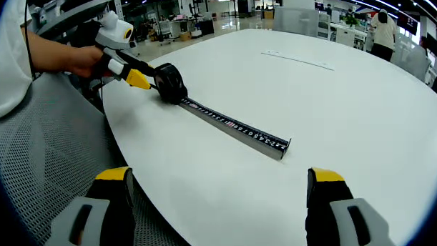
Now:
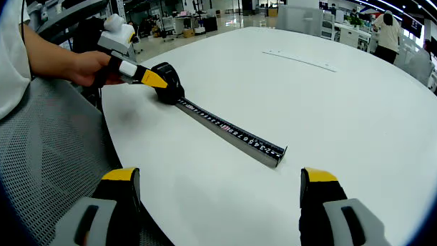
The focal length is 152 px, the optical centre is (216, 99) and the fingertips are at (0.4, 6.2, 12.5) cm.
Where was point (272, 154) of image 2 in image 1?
[277, 147]
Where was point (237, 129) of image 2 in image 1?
[241, 124]
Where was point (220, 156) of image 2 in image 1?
[226, 151]
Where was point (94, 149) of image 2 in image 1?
[97, 149]
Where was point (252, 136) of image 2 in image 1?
[257, 130]
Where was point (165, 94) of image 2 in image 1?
[169, 94]
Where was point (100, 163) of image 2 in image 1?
[103, 162]
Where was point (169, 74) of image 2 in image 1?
[172, 75]
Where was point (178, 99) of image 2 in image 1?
[182, 99]
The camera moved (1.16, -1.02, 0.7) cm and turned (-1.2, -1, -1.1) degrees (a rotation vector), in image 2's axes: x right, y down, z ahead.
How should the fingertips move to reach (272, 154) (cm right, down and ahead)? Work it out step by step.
In image 1: (277, 147)
Lens distortion: small
With the camera's turn undone = (277, 147) rotated by (1.2, 1, 1.1) degrees = (279, 145)
Parallax in y = 145 - 154 = -9 px, too small to triangulate
Estimated depth ≈ 18.4 cm
Right of the camera ≈ 7.5 cm
Down from the camera ≈ 7.4 cm
Offset = (right, down, depth) - fingertips = (7.5, 7.4, 18.4) - (0.4, 6.2, 12.5) = (7.1, 1.2, 5.9) cm
Between the fingers? no
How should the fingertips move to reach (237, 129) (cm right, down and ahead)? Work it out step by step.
In image 1: (241, 124)
Lens distortion: small
With the camera's turn undone = (241, 124) rotated by (1.2, 1, 1.1) degrees = (243, 121)
Parallax in y = 121 - 129 = -8 px, too small to triangulate
Estimated depth ≈ 23.9 cm
Right of the camera = (x - centre x) · depth / focal length = (237 - 216) · 23.9 / 152 = 3.3 cm
Down from the camera = (y - centre y) · depth / focal length = (129 - 99) · 23.9 / 152 = 4.7 cm
Offset = (right, down, depth) - fingertips = (3.3, 4.7, 23.9) - (0.4, 6.2, 12.5) = (2.9, -1.5, 11.4) cm
Between the fingers? no
